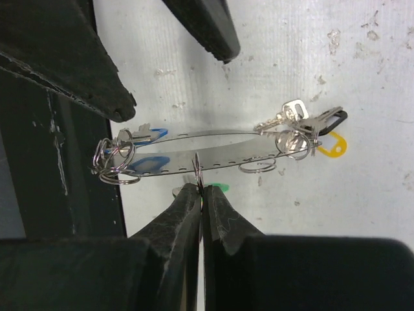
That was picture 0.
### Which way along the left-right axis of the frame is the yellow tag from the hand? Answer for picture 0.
right

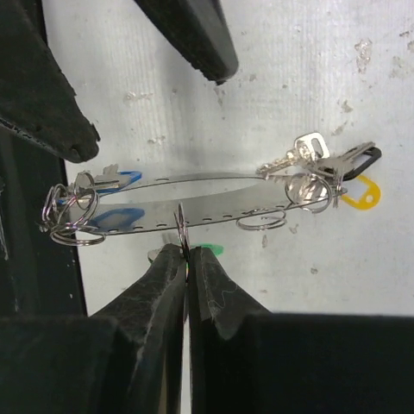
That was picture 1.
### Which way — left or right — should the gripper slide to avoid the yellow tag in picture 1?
left

